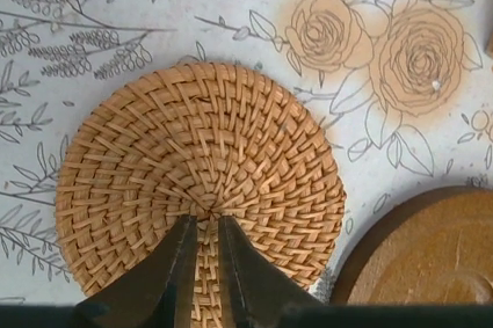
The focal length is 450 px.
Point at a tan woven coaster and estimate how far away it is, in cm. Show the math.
Location: (207, 141)
Opposite edges: (75, 275), (316, 123)
Apparent size = √((316 - 75)² + (275 - 123)²) = 285 px
Actual size ≈ 9.5 cm
Distance = focal length × actual size / apparent size = 450 × 9.5 / 285 = 15.0 cm
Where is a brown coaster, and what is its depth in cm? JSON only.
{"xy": [454, 243], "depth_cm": 17.6}
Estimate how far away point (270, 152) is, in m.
0.152
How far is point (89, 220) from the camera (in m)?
0.143
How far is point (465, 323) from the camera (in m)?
0.034
